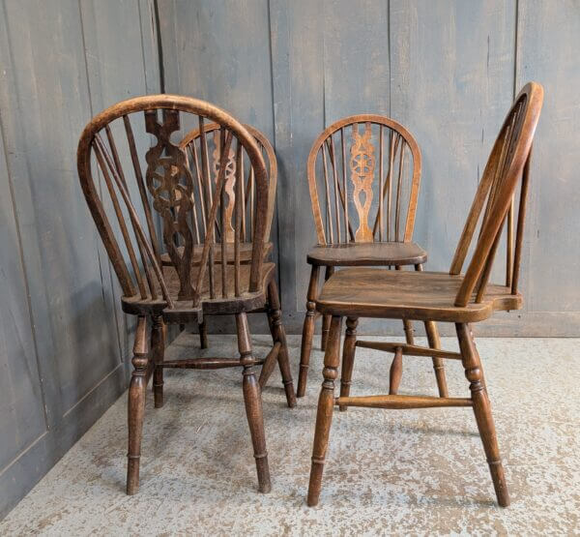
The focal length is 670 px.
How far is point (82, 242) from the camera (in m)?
1.682
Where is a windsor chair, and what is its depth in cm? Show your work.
Pixel: (441, 294)
Opposite edges: (316, 503), (542, 91)
Apparent size = √((542 - 316)² + (503 - 91)²) = 470 px
Physical size ≈ 94.3 cm
Distance = focal length · physical size / apparent size = 670 · 94.3 / 470 = 134.4 cm
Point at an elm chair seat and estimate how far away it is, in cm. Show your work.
Pixel: (409, 295)
Opposite edges: (322, 291), (521, 303)
Apparent size = √((521 - 322)² + (303 - 291)²) = 199 px
Physical size ≈ 41.3 cm
Distance = focal length · physical size / apparent size = 670 · 41.3 / 199 = 139.1 cm
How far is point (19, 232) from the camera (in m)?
1.423
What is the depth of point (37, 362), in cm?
147.6
